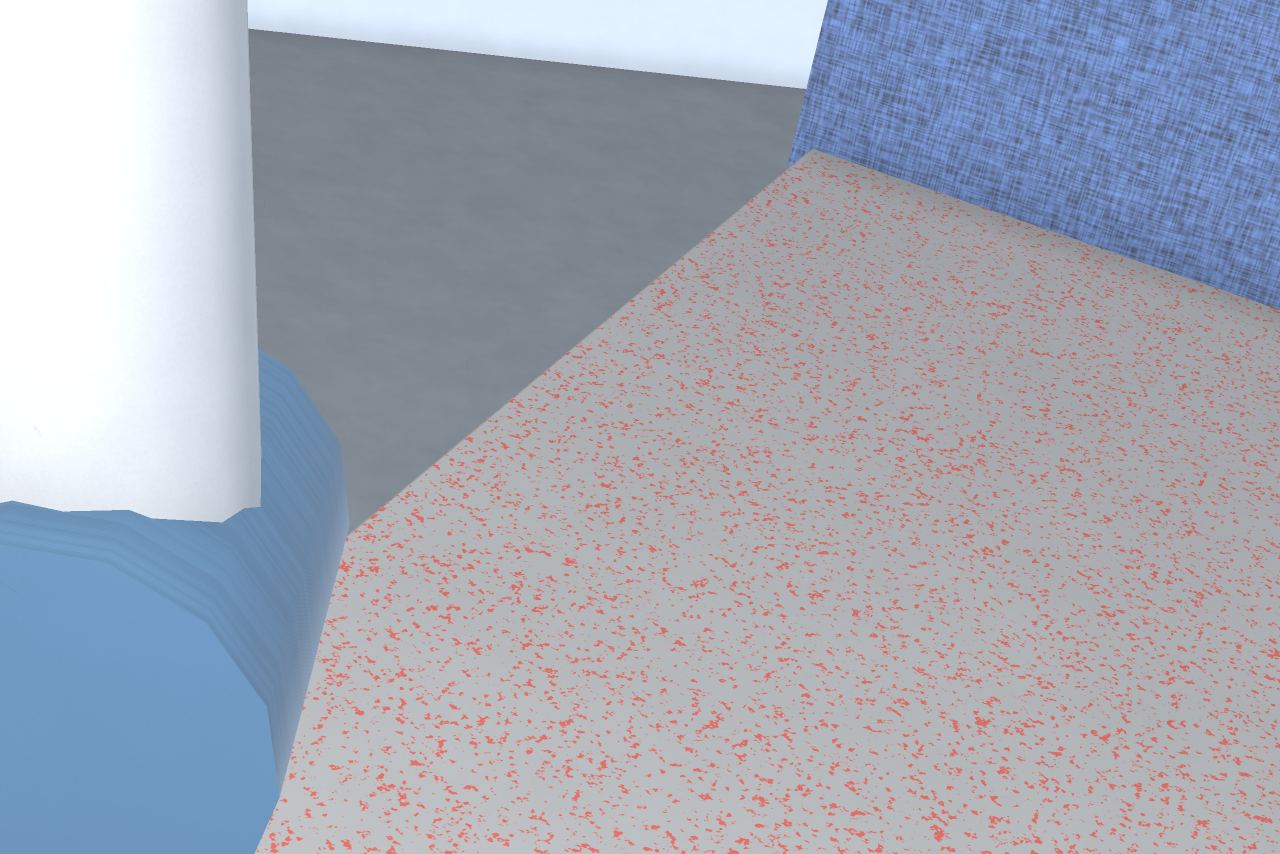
Question: Give an estimate of the distance between point (39, 505) and point (33, 848). In centimeters, please.
Answer: 7.5

Question: How far does the camera sit from point (33, 848), in centimeters?
Answer: 49.8

Question: Could you figure out which of point (39, 505) and point (384, 233) is farther away?
Answer: point (384, 233)

Question: Estimate the distance from the camera to point (402, 546). In centimeters, please.
Answer: 89.9

